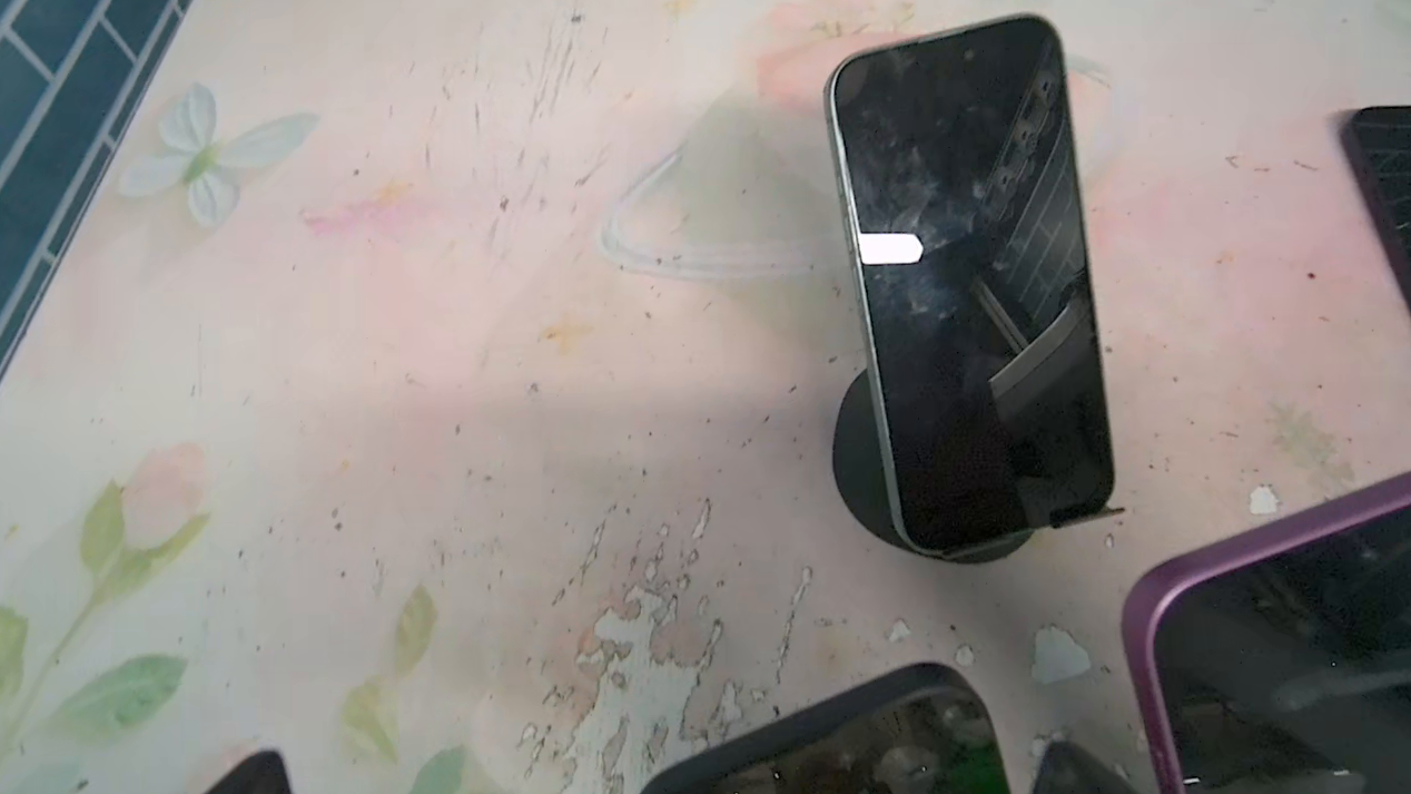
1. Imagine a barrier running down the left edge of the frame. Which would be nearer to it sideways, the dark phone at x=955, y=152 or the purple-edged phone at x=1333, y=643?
the dark phone
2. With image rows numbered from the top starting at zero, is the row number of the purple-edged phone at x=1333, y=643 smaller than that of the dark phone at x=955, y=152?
no
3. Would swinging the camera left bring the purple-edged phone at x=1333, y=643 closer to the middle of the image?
no
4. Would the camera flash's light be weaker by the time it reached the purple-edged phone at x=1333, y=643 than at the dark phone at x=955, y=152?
no
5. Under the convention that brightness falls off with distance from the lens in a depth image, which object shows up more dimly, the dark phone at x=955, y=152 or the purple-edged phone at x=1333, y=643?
the dark phone
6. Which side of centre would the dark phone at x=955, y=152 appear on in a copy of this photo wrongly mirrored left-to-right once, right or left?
left
